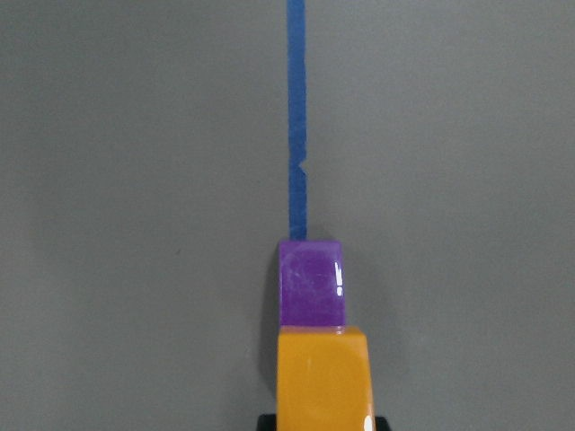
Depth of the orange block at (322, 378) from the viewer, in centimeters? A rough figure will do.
15 centimeters

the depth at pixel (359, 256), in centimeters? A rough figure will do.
23 centimeters

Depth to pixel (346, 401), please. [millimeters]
146 millimeters

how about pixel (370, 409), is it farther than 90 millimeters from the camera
yep

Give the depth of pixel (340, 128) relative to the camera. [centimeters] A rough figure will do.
23 centimeters

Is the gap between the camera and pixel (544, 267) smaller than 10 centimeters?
nope

